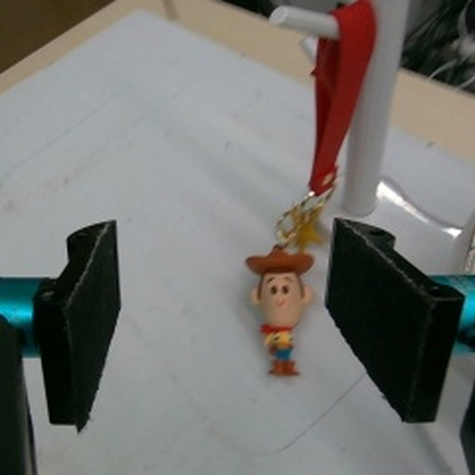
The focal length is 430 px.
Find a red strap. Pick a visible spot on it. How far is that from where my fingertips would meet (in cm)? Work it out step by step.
Where the fingertips would meet: pixel (213, 262), depth ≈ 11.2 cm
Red strap: pixel (345, 54), depth ≈ 17.5 cm
Forward = object depth − fingertip depth = 17.5 − 11.2 = 6.3 cm
Right of the fingertips ≈ 5.9 cm
Down from the fingertips ≈ -8.1 cm
Straight-line distance = √(forward² + right² + down²) = √(6.3² + 5.9² + (-8.1)²) = 11.8 cm
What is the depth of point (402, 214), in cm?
26.5
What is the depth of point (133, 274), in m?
0.304
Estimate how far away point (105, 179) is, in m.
0.369
